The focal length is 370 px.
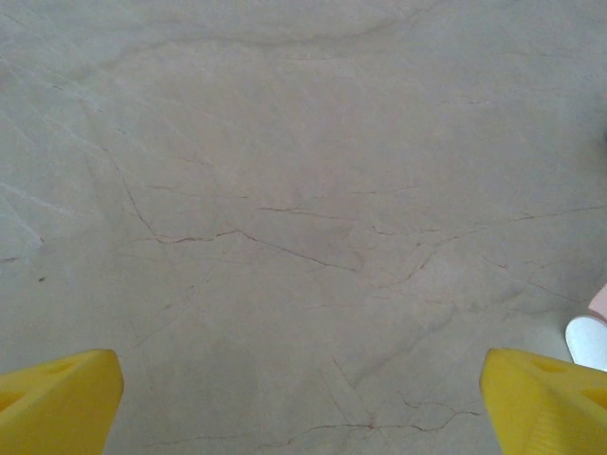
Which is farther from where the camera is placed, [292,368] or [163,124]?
[163,124]

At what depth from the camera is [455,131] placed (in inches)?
8.83

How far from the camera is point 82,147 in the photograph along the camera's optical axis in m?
0.175

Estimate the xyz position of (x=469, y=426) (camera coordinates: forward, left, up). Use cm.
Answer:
(16.4, -7.7, -8.8)

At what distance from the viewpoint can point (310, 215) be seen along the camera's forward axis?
0.609 ft

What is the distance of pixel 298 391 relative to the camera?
0.156 metres

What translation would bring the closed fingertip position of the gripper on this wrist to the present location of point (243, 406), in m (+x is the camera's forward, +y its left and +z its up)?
(0.057, 0.023, -0.037)

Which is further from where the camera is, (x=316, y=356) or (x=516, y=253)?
(x=516, y=253)

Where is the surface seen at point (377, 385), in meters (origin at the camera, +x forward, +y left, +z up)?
(0.163, -0.035, -0.069)

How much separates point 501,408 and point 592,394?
21mm

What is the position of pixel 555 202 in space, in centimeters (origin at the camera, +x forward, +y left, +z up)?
(22.0, -15.3, 1.6)

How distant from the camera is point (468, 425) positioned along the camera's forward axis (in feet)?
0.539

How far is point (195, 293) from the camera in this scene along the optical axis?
162 millimetres

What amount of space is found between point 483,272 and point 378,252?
5.8 cm

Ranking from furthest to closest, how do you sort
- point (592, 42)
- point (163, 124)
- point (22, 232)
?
point (592, 42) → point (163, 124) → point (22, 232)

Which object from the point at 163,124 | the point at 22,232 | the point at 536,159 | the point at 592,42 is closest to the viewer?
the point at 22,232

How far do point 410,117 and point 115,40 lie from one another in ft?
0.562

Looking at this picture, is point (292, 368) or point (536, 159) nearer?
point (292, 368)

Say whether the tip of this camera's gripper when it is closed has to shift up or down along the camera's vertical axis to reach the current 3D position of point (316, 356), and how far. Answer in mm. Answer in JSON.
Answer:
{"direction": "down", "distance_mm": 21}

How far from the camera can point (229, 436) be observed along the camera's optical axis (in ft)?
0.475

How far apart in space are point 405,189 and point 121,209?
143 mm

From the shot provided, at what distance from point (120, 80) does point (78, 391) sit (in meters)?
0.167

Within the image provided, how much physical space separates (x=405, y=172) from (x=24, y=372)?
184 mm

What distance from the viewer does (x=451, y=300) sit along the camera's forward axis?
184 mm

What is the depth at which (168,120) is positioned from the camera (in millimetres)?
189

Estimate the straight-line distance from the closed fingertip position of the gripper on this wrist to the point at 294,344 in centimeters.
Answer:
7.1

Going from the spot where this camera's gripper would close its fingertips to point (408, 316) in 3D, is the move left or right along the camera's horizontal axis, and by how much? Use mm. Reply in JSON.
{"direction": "right", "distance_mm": 52}
